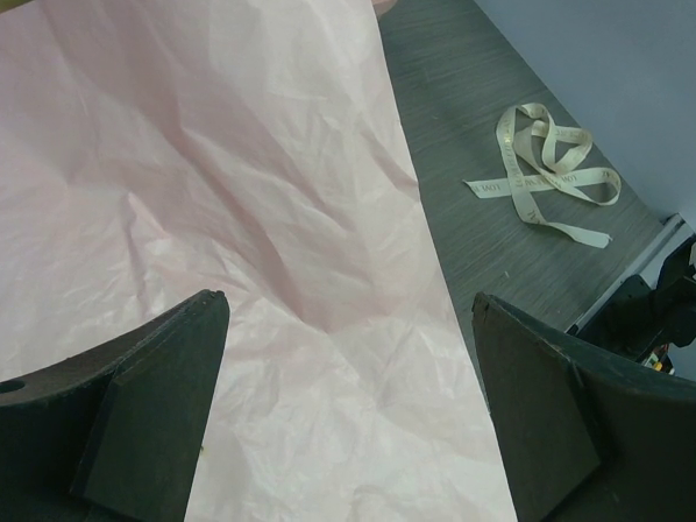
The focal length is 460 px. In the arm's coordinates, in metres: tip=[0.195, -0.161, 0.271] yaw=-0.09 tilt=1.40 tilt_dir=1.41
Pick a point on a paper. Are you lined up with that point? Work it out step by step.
Paper: pixel (193, 132)
Going straight down, the gripper lands at: (230, 416)
Gap right in the image ≈ -0.068 m
Gap up in the image ≈ 0.195 m
Image right, in the arm's axes = (cos(yaw), sin(yaw)) = (cos(-0.09), sin(-0.09)) = (0.996, -0.090)
Image up, in the arm's axes = (-sin(yaw), cos(yaw)) = (0.090, 0.996)
Move = gap right × image right + gap up × image up = -0.068 × (0.996, -0.090) + 0.195 × (0.090, 0.996) = (-0.050, 0.200) m
Goal = tip + move = (0.195, -0.161) + (-0.050, 0.200) = (0.145, 0.039) m
Distance to move = √((-0.050)² + 0.200²) = 0.206 m
Lined up (within 0.02 m)? 0.206 ≥ 0.02, so no
